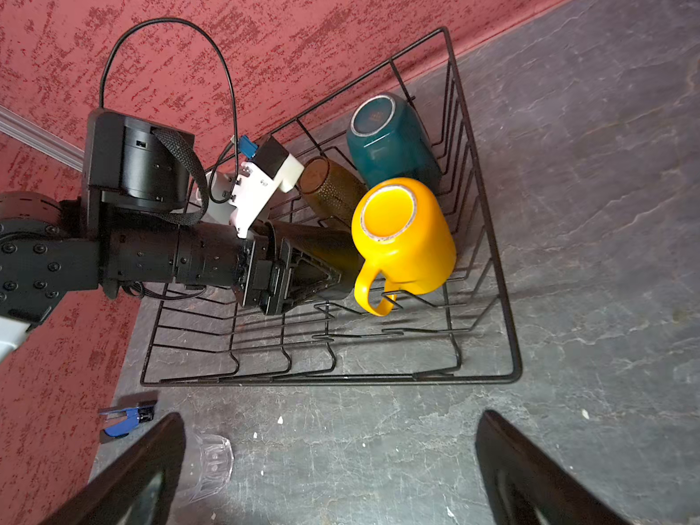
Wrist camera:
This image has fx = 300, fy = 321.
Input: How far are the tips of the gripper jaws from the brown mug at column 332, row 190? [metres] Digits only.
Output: 0.295
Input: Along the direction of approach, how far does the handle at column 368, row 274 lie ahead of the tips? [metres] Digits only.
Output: 0.173
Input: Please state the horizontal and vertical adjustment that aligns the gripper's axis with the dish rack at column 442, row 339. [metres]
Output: 0.128 to the right / 0.129 down
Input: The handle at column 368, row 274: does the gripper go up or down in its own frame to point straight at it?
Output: down
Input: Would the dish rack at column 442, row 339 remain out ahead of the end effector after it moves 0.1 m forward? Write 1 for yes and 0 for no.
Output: 1
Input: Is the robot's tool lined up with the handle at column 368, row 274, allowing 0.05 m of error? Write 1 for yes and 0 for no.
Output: 0
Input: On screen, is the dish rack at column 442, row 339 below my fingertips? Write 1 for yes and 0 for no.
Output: 0
